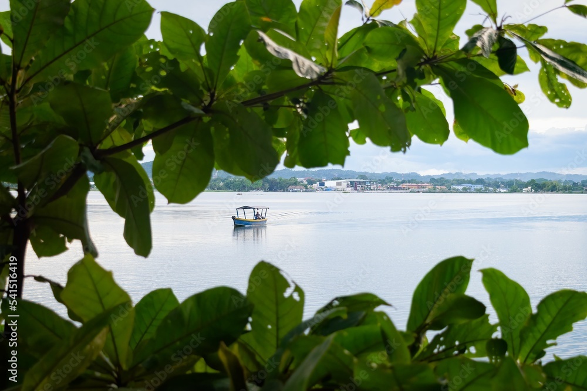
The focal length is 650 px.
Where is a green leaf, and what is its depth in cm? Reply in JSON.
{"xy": [197, 326], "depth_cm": 107.4}
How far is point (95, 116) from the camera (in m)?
1.251
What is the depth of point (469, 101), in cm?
132.4
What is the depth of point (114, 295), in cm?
109.1
